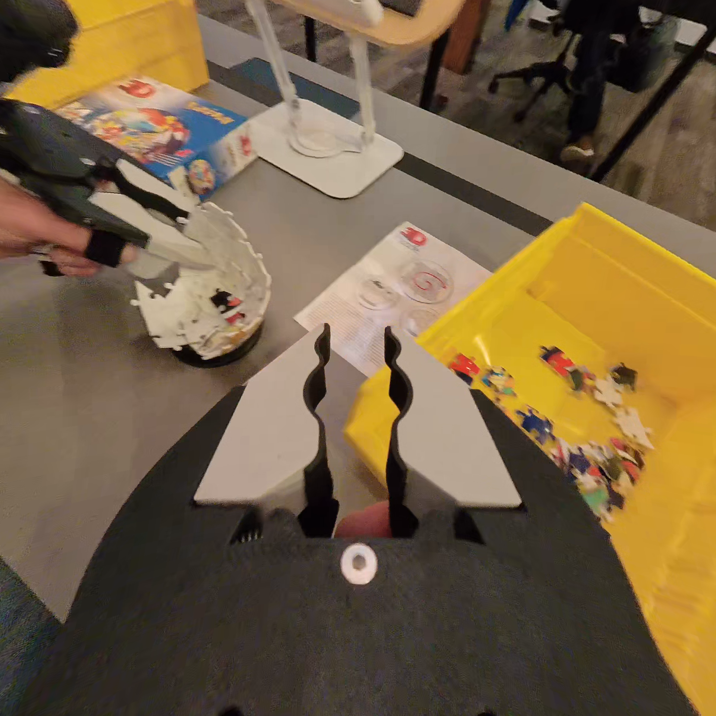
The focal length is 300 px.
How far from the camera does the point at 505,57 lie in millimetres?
2355

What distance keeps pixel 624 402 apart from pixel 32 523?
511mm

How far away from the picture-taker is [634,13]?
1360 millimetres

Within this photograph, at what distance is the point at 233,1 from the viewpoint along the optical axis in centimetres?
239.2

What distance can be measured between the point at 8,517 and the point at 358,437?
0.261 metres

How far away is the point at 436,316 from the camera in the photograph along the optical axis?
0.330 metres

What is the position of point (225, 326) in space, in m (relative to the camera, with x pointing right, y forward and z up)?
(-0.125, 0.283, 0.029)

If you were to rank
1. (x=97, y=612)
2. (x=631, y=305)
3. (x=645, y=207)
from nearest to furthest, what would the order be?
(x=97, y=612)
(x=631, y=305)
(x=645, y=207)

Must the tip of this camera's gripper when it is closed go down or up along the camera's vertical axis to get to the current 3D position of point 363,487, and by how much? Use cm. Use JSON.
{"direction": "down", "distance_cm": 12.1}

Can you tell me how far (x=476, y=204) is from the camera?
424mm

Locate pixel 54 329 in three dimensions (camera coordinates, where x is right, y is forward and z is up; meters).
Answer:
(-0.290, 0.287, 0.027)

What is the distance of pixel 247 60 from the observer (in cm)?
56.1

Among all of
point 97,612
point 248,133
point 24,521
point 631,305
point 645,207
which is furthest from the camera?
point 645,207

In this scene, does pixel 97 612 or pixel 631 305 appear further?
pixel 631 305

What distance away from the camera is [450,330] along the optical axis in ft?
0.740

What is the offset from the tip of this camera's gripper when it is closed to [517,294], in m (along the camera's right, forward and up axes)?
(0.176, 0.180, 0.056)

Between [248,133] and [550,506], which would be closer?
[550,506]

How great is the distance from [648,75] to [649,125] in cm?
84.3

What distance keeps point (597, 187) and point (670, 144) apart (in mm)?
2519

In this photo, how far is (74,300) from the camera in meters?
0.303

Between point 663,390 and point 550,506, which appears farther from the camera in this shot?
point 663,390

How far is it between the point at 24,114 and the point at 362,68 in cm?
31.4

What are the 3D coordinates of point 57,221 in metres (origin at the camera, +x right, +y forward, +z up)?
(-0.214, 0.214, 0.097)

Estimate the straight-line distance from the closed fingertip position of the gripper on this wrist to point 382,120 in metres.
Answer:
0.522

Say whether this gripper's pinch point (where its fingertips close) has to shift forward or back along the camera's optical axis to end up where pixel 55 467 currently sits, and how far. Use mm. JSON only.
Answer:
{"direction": "forward", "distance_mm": 82}

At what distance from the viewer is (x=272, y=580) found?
0.047 m

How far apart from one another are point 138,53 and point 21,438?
50.6 centimetres
